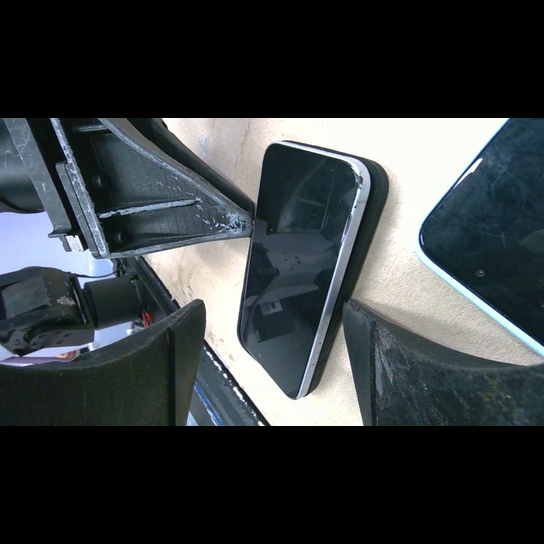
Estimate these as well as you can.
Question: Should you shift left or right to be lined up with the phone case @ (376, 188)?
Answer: right

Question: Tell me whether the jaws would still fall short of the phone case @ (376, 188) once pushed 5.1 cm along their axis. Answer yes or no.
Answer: no

